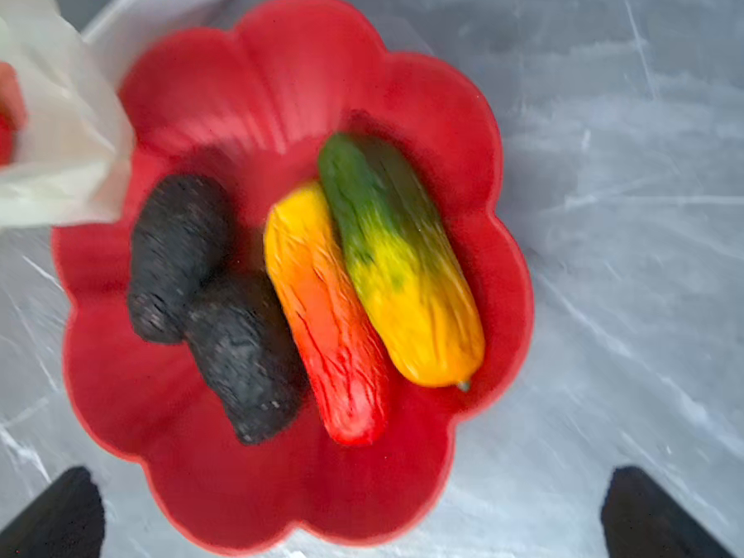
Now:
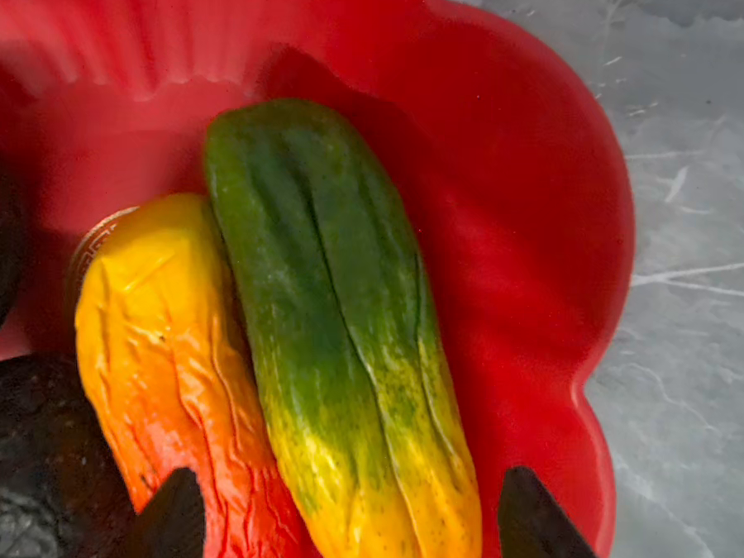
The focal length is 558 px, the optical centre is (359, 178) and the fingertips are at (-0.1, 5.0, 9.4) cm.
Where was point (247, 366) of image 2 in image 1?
[341, 251]
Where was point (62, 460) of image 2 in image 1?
[259, 303]
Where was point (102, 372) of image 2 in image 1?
[277, 260]
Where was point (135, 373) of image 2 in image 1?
[292, 257]
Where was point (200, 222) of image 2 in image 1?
[316, 188]
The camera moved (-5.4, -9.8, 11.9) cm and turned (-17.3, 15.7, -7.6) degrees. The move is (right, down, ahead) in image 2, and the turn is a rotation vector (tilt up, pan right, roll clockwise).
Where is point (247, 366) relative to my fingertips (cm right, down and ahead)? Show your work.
In image 1: (341, 251)
Lens distortion: small
With the camera's turn undone = (341, 251) rotated by (17.3, -15.7, 7.6) degrees = (182, 66)
Disparity in y = 66 - 366 = -300 px
Pixels from centre = 66 - 178 = -112 px
Depth = (focal length * move down - pixels from centre * move ahead) / disparity = (558 * (-9.8) - (-112) * 11.9) / (-300) = (-5468.4 - (-1332.8)) / (-300) = -4135.6 / (-300) = 13.8 cm
Right of the camera ≈ -2.8 cm
Down from the camera ≈ 4.4 cm
From the fingertips = (right, down, depth) - fingertips = (-2.8, 4.4, 13.8) - (-0.1, 5.0, 9.4) = (-2.7, -0.6, 4.4) cm
Would the fingertips close on that exact spot? no
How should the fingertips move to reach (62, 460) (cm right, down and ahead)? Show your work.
In image 1: (259, 303)
Lens distortion: small
With the camera's turn undone = (259, 303) rotated by (17.3, -15.7, 7.6) degrees = (86, 109)
Disparity in y = 109 - 460 = -351 px
Pixels from centre = 109 - 178 = -69 px
Depth = (focal length * move down - pixels from centre * move ahead) / disparity = (558 * (-9.8) - (-69) * 11.9) / (-351) = (-5468.4 - (-821.1)) / (-351) = -4647.3 / (-351) = 13.2 cm
Right of the camera ≈ -7.0 cm
Down from the camera ≈ 6.3 cm
From the fingertips = (right, down, depth) - fingertips = (-7.0, 6.3, 13.2) - (-0.1, 5.0, 9.4) = (-6.9, 1.3, 3.8) cm
Would the fingertips close on that exact spot? no
